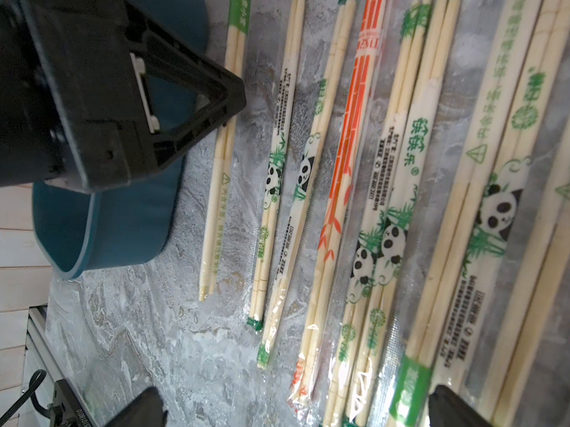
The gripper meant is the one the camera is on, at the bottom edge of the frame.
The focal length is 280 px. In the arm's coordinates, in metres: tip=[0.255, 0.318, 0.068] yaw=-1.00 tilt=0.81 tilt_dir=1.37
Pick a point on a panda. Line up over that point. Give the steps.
Panda: at (499, 204)
Spot straight below the gripper: (366, 362)
Error right in the picture ≈ 0.054 m
Error up in the picture ≈ 0.066 m
Picture right, in the arm's axes = (cos(yaw), sin(yaw)) = (cos(-1.00), sin(-1.00)) = (0.540, -0.841)
Picture up, in the arm's axes = (-sin(yaw), cos(yaw)) = (0.841, 0.540)
Move = error right * picture right + error up * picture up = 0.054 * (0.540, -0.841) + 0.066 * (0.841, 0.540) = (0.085, -0.010) m
Goal = tip + move = (0.255, 0.318) + (0.085, -0.010) = (0.340, 0.308) m
Distance to move = sqrt(0.085^2 + (-0.010)^2) = 0.086 m
Already lined up (within 0.02 m)? 0.086 >= 0.02, so no
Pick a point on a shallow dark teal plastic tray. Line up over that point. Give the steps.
Shallow dark teal plastic tray: at (106, 228)
Spot straight below the gripper: (366, 362)
Error right in the picture ≈ -0.169 m
Error up in the picture ≈ 0.066 m
Picture right, in the arm's axes = (cos(yaw), sin(yaw)) = (cos(-1.00), sin(-1.00)) = (0.540, -0.841)
Picture up, in the arm's axes = (-sin(yaw), cos(yaw)) = (0.841, 0.540)
Move = error right * picture right + error up * picture up = -0.169 * (0.540, -0.841) + 0.066 * (0.841, 0.540) = (-0.036, 0.178) m
Goal = tip + move = (0.255, 0.318) + (-0.036, 0.178) = (0.219, 0.496) m
Distance to move = sqrt((-0.036)^2 + 0.178^2) = 0.182 m
Already lined up (within 0.02 m)? 0.182 >= 0.02, so no
